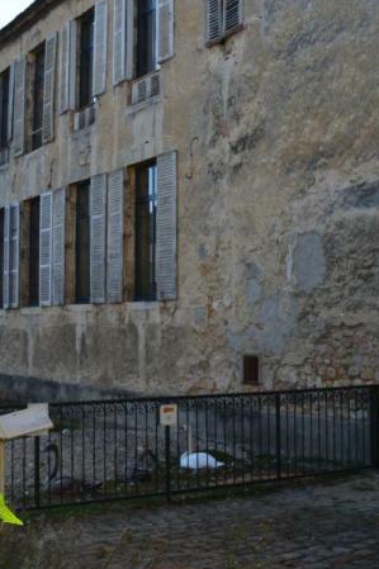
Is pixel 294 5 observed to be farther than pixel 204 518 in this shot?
Yes

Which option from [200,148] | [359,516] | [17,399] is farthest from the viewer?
[17,399]

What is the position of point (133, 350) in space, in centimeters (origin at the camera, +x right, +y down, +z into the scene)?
(-89, 104, 1408)

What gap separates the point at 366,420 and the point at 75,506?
11.6ft

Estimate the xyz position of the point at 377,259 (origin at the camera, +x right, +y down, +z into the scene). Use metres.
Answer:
(2.09, -0.29, 9.73)

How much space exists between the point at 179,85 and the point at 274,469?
244 inches

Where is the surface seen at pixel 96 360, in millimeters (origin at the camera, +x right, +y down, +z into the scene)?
(-1581, 1286, 15156)

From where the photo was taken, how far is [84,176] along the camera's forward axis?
1578 cm

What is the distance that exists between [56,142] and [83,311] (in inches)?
139

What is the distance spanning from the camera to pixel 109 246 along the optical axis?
14.7 m

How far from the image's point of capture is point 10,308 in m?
18.6

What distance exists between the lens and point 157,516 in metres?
7.58

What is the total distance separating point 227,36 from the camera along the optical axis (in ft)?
39.9

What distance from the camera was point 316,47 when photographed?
10.7 m

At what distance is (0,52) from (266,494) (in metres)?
14.7

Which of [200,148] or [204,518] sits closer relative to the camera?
[204,518]

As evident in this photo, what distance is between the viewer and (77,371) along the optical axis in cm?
1574

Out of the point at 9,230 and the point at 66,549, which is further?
the point at 9,230

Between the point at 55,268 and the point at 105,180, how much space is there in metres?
2.46

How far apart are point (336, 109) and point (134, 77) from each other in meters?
5.11

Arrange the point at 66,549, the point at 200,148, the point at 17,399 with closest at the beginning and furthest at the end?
the point at 66,549, the point at 200,148, the point at 17,399

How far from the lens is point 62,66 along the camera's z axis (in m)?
16.8

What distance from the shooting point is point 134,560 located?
4.03 m
